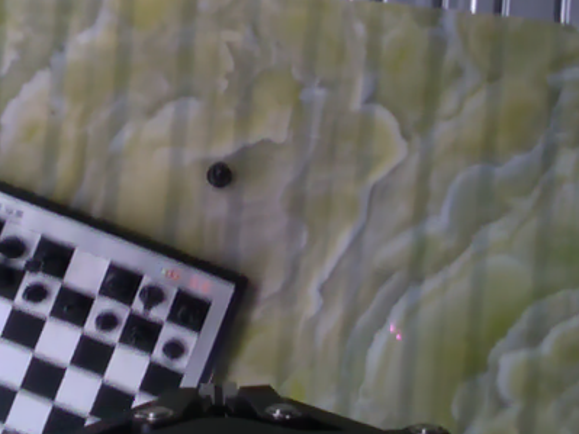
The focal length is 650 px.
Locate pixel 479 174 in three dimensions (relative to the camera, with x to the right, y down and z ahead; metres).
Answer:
(0.116, -0.026, 0.414)

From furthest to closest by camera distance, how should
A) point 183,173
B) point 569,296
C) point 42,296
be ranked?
point 569,296 > point 183,173 > point 42,296

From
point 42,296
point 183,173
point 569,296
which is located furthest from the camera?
point 569,296

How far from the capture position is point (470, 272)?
1.358 feet

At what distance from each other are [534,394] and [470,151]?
0.503 feet

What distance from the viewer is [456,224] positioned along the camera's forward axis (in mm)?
413

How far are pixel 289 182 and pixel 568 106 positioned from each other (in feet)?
0.581

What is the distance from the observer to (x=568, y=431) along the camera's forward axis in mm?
420

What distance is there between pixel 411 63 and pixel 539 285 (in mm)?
157

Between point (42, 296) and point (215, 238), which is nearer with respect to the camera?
point (42, 296)

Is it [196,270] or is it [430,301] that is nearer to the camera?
[196,270]

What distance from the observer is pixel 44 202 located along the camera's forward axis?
0.374m

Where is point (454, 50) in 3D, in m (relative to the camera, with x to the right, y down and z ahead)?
(0.101, -0.102, 0.413)

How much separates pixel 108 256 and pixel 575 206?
0.285 metres

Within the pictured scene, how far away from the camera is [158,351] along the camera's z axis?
1.238 feet

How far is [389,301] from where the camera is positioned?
40.8 cm

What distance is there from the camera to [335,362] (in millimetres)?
404

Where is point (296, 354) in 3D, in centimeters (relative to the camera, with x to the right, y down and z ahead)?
(0.4, 8.4, 40.2)

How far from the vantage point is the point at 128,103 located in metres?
0.392

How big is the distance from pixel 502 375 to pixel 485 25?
21.4 cm

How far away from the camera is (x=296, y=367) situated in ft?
1.318

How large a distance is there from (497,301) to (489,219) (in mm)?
50

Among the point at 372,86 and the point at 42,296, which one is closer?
the point at 42,296
